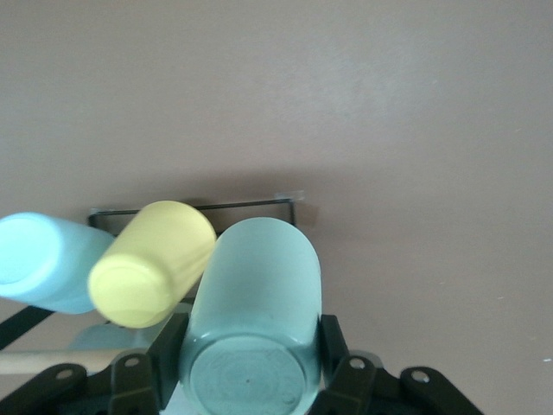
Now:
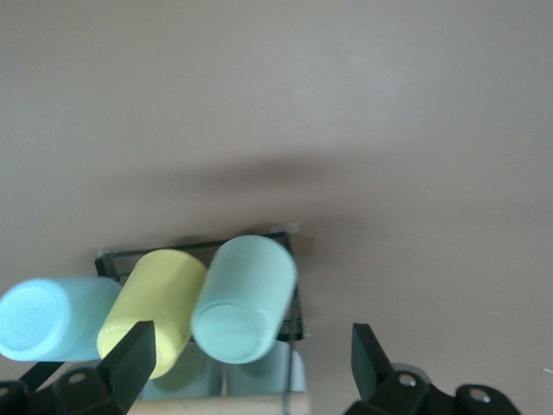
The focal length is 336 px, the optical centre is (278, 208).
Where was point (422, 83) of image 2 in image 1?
[442, 51]
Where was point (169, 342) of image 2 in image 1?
[168, 290]
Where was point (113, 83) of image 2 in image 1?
[122, 29]
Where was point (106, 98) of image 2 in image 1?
[113, 45]
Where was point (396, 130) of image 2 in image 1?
[411, 98]
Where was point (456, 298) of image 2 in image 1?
[460, 280]
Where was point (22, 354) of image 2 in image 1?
[4, 289]
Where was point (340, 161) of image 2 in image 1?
[352, 127]
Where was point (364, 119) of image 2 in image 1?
[380, 85]
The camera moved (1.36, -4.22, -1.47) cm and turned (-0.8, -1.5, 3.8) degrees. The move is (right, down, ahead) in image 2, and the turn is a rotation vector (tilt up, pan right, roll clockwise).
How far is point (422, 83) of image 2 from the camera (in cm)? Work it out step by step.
In image 1: (442, 51)
Lens distortion: small
With the camera's turn undone = (442, 51) rotated by (0.8, 1.5, -3.8) degrees = (443, 32)
Disparity in y = 32 - 83 = -51 px
Pixels from centre = 32 - 208 = -176 px
Depth = (focal length * move down - pixels from centre * move ahead) / disparity = (336 * (-4.22) - (-176) * (-1.47)) / (-51) = (-1417.92 - 258.72) / (-51) = -1676.64 / (-51) = 32.9 cm
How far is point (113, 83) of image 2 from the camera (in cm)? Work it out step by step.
In image 1: (122, 29)
Lens distortion: small
With the camera's turn undone = (122, 29) rotated by (0.8, 1.5, -3.8) degrees = (120, 36)
Disparity in y = 36 - 83 = -47 px
Pixels from centre = 36 - 208 = -172 px
Depth = (focal length * move down - pixels from centre * move ahead) / disparity = (336 * (-4.22) - (-172) * (-1.47)) / (-47) = (-1417.92 - 252.84) / (-47) = -1670.76 / (-47) = 35.5 cm
